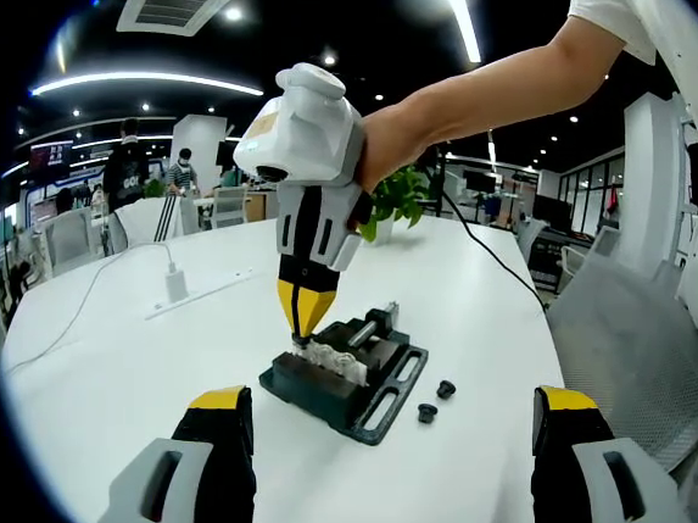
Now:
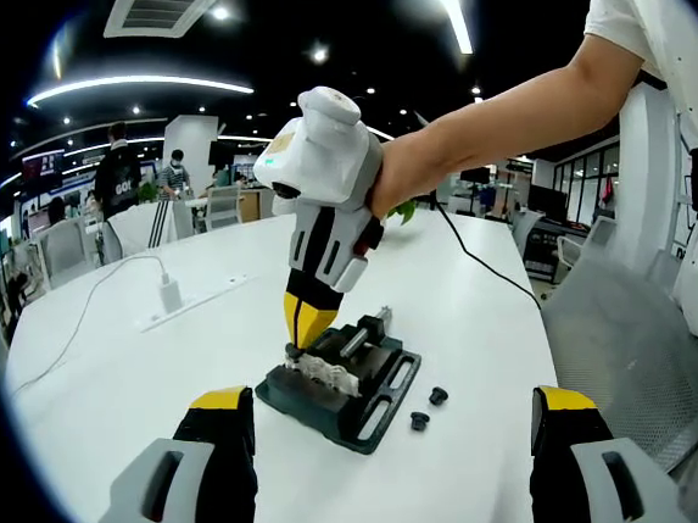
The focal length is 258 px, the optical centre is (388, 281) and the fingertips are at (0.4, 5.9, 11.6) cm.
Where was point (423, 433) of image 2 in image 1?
[431, 426]
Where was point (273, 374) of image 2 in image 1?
[279, 361]
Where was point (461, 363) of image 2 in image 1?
[467, 360]
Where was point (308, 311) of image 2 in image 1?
[308, 296]
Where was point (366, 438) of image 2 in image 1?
[372, 428]
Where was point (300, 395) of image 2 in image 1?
[306, 381]
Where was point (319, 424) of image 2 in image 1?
[325, 414]
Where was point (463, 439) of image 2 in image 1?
[470, 432]
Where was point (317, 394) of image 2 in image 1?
[324, 380]
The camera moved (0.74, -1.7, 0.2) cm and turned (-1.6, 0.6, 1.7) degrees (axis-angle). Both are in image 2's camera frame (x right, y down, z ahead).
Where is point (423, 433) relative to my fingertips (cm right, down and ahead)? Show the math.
Match in image 1: (431, 426)
Lens distortion: too large to triangulate
Depth ≈ 21.1 cm
Right of the camera ≈ 3.4 cm
Down from the camera ≈ 14.3 cm
From the fingertips = (right, down, depth) − fingertips = (3.4, 14.3, 21.1) − (0.4, 5.9, 11.6) = (3.0, 8.4, 9.5) cm
Between the fingers? no
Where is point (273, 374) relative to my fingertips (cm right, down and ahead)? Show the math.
Match in image 1: (279, 361)
Lens distortion: too large to triangulate
Depth ≈ 20.8 cm
Right of the camera ≈ -10.5 cm
Down from the camera ≈ 8.5 cm
From the fingertips = (right, down, depth) − fingertips = (-10.5, 8.5, 20.8) − (0.4, 5.9, 11.6) = (-10.9, 2.6, 9.2) cm
Between the fingers? no
